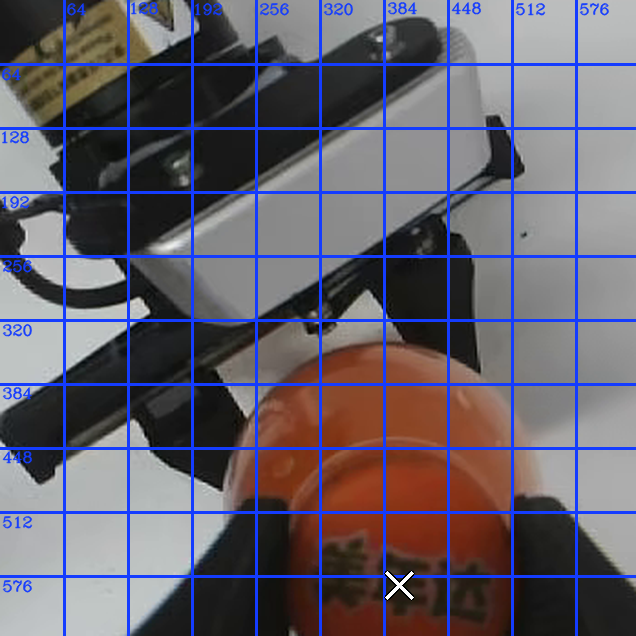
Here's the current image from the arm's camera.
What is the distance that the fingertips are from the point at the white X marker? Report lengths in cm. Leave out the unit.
1.8

